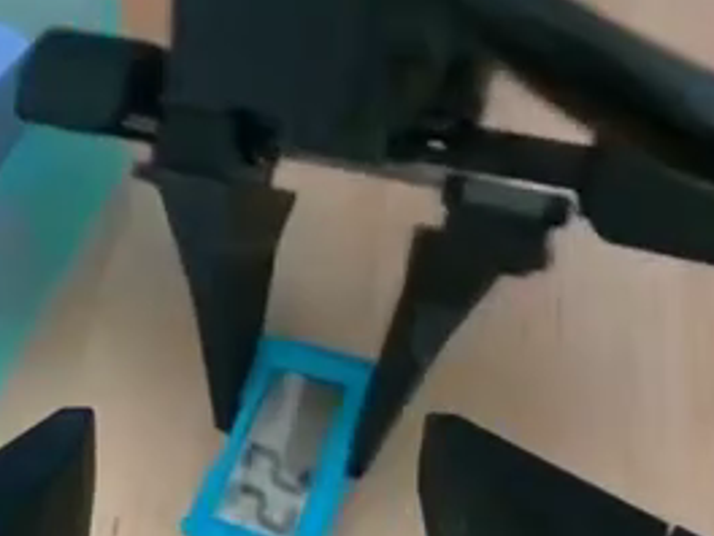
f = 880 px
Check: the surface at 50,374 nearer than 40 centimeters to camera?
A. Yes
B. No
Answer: A.
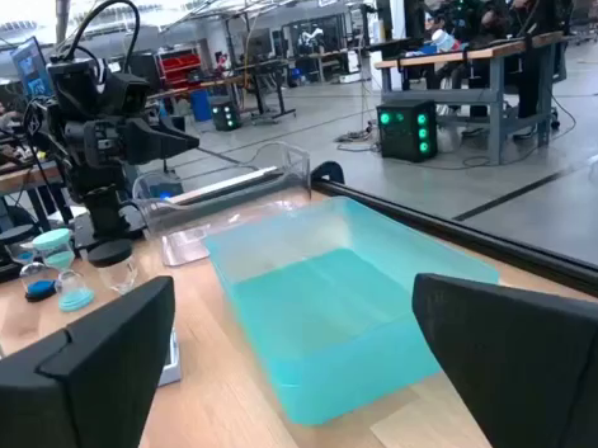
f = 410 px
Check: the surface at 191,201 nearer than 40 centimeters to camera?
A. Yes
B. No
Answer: B.
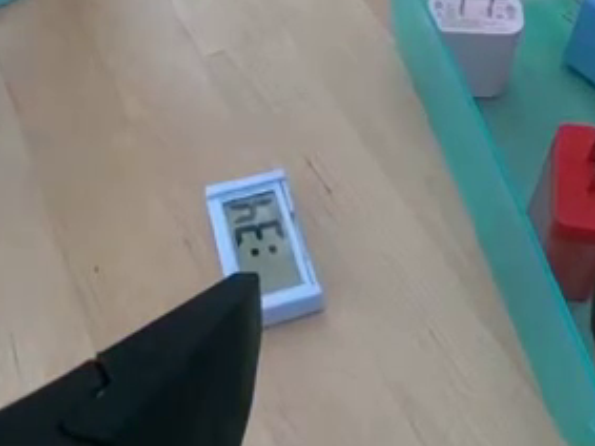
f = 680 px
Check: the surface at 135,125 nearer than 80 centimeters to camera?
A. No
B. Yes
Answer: B.
